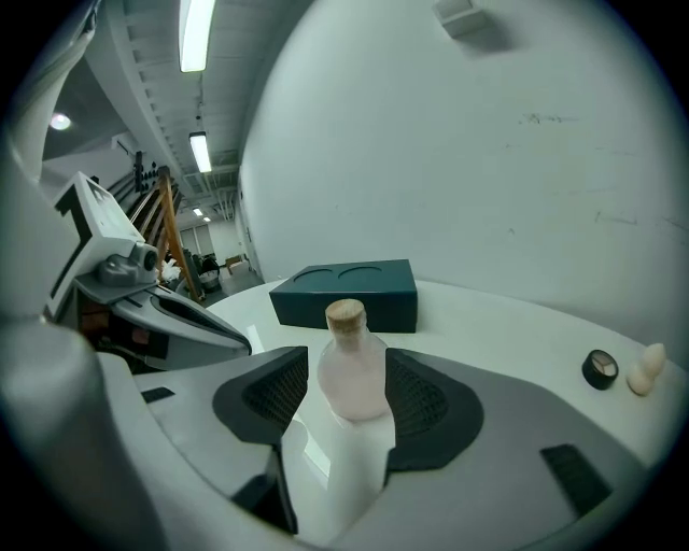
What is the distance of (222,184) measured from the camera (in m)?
3.221

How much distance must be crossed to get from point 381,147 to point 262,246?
2030 millimetres

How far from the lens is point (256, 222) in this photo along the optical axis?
6.264 ft

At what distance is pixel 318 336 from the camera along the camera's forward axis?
0.259 m

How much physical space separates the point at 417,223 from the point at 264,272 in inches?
106.32

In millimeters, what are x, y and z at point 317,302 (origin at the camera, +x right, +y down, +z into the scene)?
(-45, 49, 256)

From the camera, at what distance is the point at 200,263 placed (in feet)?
10.875

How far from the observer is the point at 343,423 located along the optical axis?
12.0 cm

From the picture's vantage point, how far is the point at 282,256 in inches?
53.36

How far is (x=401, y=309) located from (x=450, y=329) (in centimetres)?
9.0

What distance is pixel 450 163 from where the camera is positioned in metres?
0.252

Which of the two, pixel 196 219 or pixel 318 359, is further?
pixel 196 219

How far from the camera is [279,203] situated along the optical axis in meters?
1.081

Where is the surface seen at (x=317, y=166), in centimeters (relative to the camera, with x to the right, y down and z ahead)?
(-11.6, -43.8, 59.7)

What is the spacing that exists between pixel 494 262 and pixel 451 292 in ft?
0.352

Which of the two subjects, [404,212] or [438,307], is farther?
[404,212]

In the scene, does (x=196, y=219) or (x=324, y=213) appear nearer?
(x=324, y=213)
